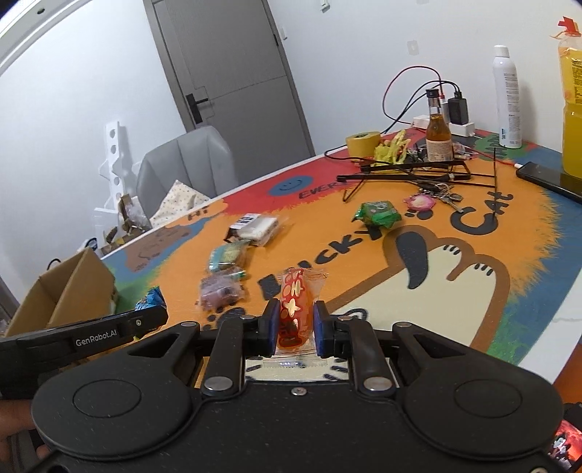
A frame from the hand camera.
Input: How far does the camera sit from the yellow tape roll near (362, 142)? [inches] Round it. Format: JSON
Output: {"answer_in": 21}
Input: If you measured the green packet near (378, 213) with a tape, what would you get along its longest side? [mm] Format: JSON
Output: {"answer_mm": 57}
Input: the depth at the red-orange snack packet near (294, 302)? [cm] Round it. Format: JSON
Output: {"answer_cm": 13}
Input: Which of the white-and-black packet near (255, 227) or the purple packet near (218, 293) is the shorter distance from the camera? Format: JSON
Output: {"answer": "purple packet"}
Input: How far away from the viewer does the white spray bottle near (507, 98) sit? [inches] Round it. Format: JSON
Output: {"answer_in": 15}
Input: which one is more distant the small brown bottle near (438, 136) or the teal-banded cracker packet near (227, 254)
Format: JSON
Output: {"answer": "small brown bottle"}
